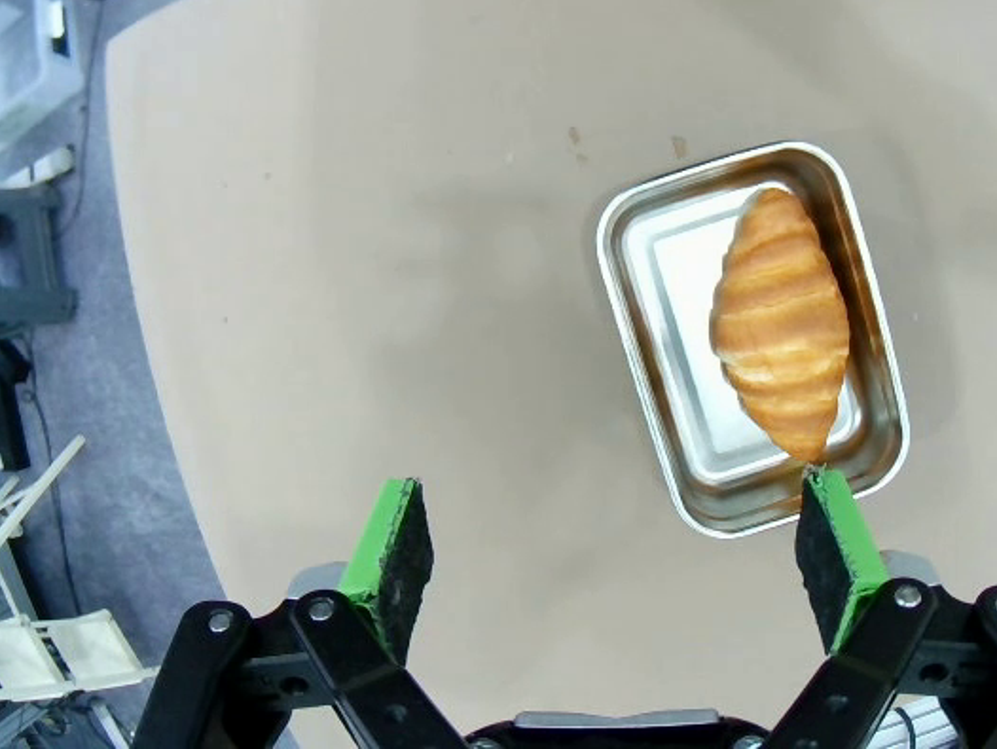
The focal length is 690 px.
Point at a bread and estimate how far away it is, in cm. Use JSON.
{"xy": [778, 323], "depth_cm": 33.0}
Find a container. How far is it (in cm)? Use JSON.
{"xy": [664, 232], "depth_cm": 36.8}
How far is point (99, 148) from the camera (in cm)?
124.9
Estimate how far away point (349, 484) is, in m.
0.398
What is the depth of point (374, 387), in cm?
39.1
